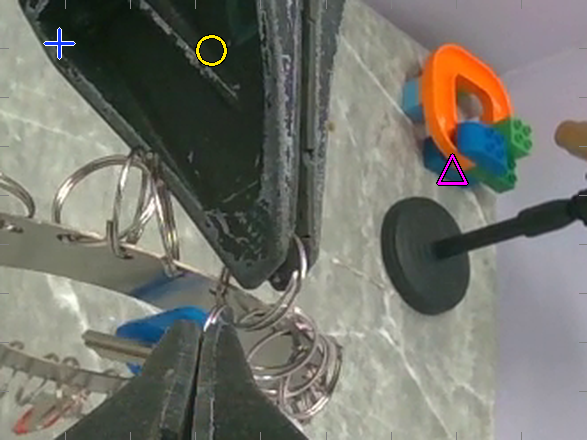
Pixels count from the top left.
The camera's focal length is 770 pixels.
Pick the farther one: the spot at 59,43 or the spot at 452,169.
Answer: Farther: the spot at 452,169
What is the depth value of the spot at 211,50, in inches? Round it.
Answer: 6in, roughly.
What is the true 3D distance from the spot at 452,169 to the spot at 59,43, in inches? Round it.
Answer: Around 26in.
